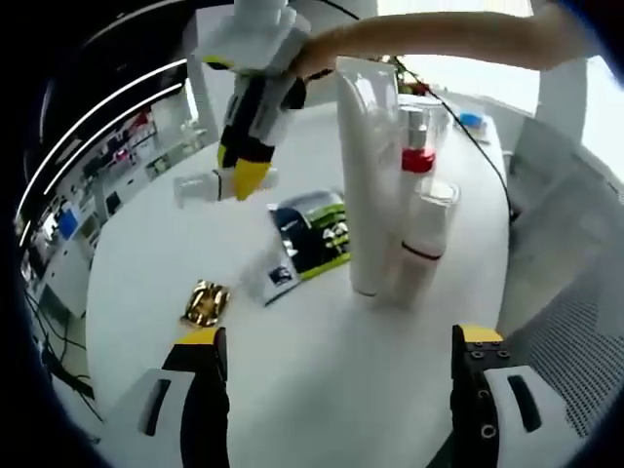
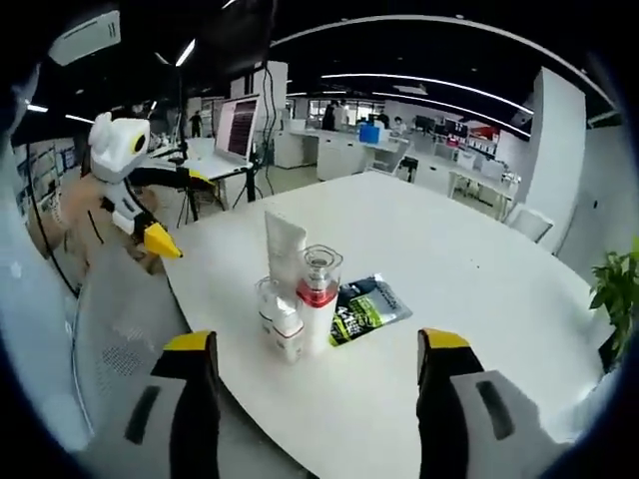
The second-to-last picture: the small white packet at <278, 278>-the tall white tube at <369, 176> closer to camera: tall white tube
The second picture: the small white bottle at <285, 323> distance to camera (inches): 8
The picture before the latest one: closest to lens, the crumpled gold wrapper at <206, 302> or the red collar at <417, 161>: red collar
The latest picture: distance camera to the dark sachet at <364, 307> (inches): 13
